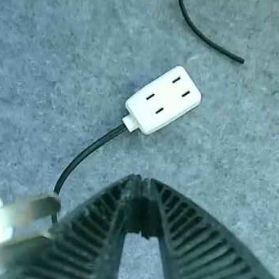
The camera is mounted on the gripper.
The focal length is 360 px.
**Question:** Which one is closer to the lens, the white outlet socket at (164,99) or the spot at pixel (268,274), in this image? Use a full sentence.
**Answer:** Between the spot at pixel (268,274) and the white outlet socket at (164,99), the nearer to the camera turns out to be the spot at pixel (268,274).

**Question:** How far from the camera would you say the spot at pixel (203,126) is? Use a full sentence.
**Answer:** The spot at pixel (203,126) sits 27.3cm from the camera.

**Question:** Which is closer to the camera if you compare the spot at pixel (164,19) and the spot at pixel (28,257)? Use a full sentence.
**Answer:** Of the spot at pixel (164,19) and the spot at pixel (28,257), the lower depth value goes to the spot at pixel (28,257).

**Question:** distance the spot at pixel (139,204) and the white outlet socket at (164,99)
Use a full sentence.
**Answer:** A string stretched from the spot at pixel (139,204) to the white outlet socket at (164,99) would measure 14.3cm.

